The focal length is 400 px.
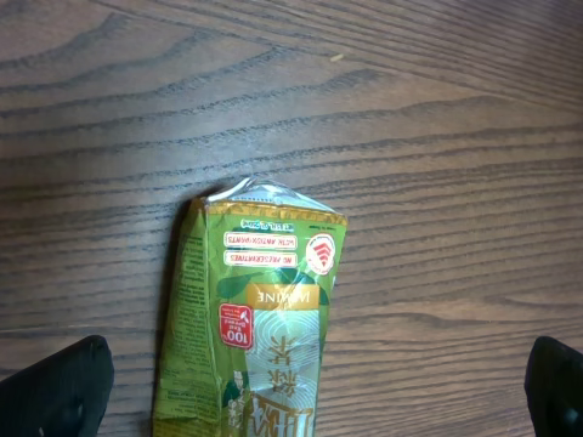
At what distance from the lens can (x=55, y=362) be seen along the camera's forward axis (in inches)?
3.15

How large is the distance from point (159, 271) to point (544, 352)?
0.136 metres

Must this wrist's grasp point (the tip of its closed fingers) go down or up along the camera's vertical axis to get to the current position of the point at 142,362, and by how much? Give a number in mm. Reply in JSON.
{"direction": "down", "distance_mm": 24}

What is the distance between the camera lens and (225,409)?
0.144 m

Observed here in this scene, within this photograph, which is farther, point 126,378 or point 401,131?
point 401,131

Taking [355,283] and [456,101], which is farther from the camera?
[456,101]

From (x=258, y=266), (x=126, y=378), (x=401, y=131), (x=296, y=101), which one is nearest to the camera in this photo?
(x=258, y=266)

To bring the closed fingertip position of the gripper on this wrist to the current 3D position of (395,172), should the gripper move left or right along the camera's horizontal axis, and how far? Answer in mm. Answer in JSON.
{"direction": "right", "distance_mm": 50}

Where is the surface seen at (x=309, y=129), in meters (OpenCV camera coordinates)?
(0.009, -0.042, 0.186)

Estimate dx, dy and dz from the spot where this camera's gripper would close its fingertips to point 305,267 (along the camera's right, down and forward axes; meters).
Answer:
(0.001, -0.017, 0.040)

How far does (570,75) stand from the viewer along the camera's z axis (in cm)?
25.4

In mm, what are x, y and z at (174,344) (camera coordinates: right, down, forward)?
(-43, 46, 147)

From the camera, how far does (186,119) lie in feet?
0.542

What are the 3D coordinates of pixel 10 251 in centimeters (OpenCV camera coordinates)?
(-10.0, 1.2, 14.5)

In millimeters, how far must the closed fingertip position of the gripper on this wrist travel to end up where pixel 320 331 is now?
43

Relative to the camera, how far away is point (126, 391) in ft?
0.526

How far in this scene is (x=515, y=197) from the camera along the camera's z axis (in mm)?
239

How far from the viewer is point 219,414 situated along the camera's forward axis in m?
0.146

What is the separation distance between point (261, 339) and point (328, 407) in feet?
0.290

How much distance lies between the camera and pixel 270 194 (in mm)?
141

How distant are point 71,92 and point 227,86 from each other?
5.9 centimetres

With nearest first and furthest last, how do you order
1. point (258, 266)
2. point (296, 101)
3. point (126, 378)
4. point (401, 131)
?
point (258, 266) → point (126, 378) → point (296, 101) → point (401, 131)

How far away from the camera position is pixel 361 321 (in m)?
0.200

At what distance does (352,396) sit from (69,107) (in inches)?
7.16

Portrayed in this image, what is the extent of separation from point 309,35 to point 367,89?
0.038 metres

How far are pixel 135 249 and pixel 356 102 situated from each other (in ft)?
0.401

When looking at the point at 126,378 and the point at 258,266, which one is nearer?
the point at 258,266
